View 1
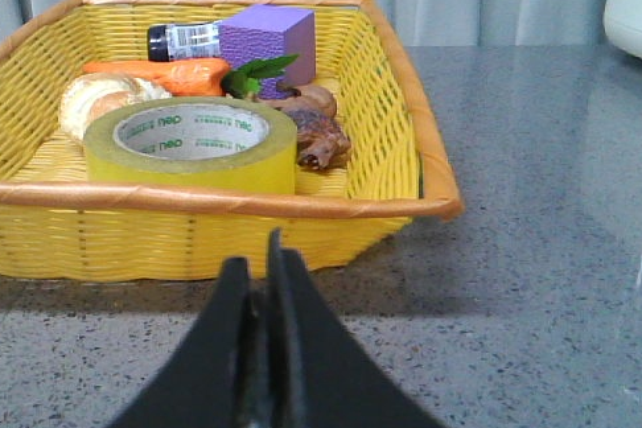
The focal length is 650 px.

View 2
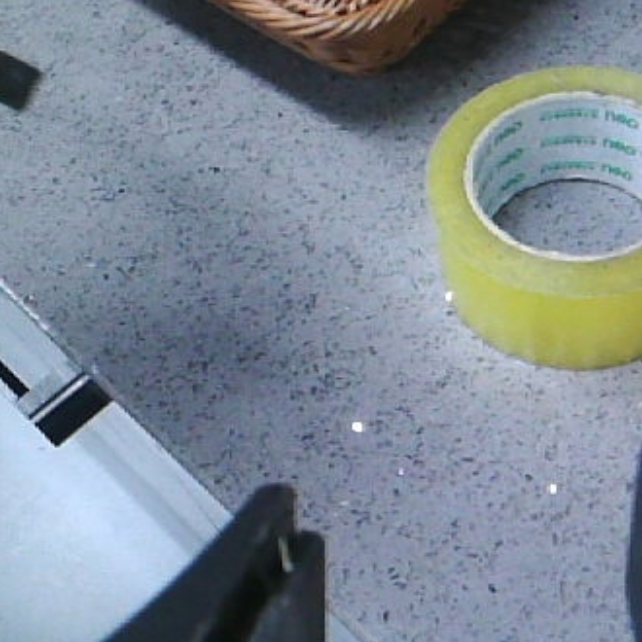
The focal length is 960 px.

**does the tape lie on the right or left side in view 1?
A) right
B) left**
B)

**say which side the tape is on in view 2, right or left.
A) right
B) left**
A)

